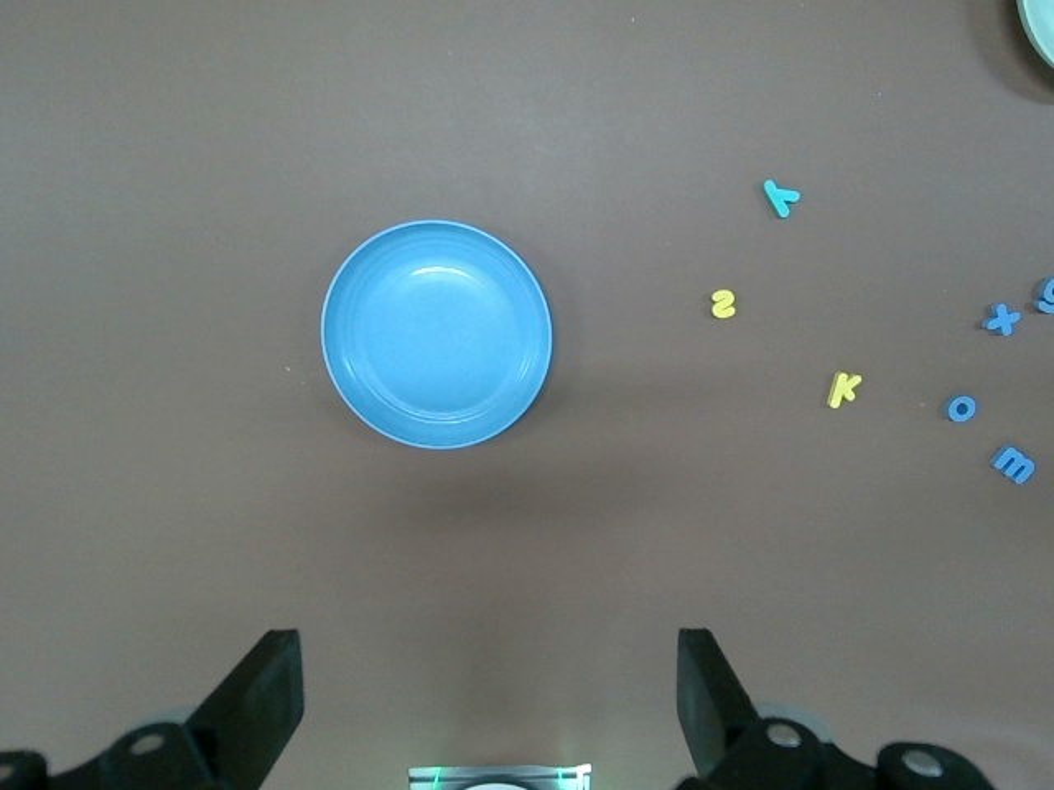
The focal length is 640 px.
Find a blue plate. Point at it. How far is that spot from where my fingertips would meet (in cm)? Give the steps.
Where the fingertips would meet: at (491, 643), depth ≈ 16.4 cm
Blue plate: at (438, 336), depth ≈ 56.4 cm
Ahead = object depth − fingertip depth = 56.4 − 16.4 = 40.0 cm
Right of the fingertips ≈ -7.2 cm
Down from the fingertips ≈ -12.0 cm
Straight-line distance = √(ahead² + right² + down²) = √(40.0² + (-7.2)² + (-12.0)²) = 42.4 cm
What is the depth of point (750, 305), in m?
0.568
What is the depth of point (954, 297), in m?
0.569
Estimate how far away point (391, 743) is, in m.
0.671
